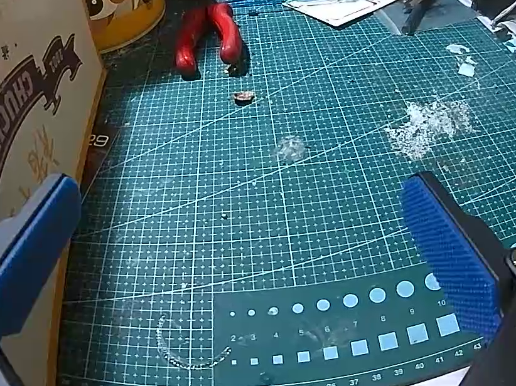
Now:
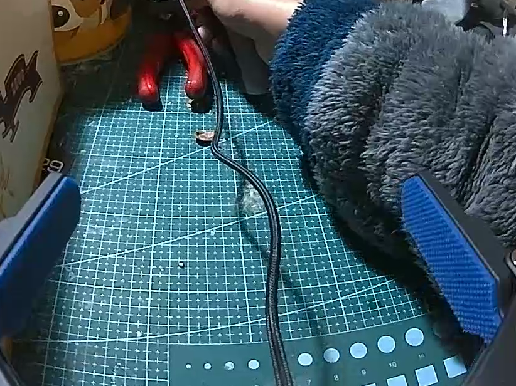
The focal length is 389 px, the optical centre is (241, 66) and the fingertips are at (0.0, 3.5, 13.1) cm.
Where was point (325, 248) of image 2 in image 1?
[367, 188]
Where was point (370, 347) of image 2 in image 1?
[417, 285]
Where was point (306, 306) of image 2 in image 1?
[350, 246]
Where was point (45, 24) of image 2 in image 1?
[80, 13]
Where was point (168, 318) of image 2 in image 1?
[212, 267]
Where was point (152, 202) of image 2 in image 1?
[194, 161]
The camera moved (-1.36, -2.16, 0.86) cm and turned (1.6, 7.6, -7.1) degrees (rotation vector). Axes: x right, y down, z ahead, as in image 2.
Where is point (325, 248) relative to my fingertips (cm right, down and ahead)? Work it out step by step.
Same point in image 1: (367, 188)
Lens distortion: too large to triangulate
Depth ≈ 19.8 cm
Right of the camera ≈ 4.7 cm
Down from the camera ≈ 10.2 cm
Offset = (right, down, depth) − fingertips = (4.7, 10.2, 19.8) − (0.0, 3.5, 13.1) = (4.7, 6.7, 6.7) cm
Between the fingers? no
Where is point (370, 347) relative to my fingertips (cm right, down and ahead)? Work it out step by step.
Same point in image 1: (417, 285)
Lens distortion: too large to triangulate
Depth ≈ 14.5 cm
Right of the camera ≈ 6.3 cm
Down from the camera ≈ 13.7 cm
Offset = (right, down, depth) − fingertips = (6.3, 13.7, 14.5) − (0.0, 3.5, 13.1) = (6.3, 10.2, 1.4) cm
Between the fingers? no
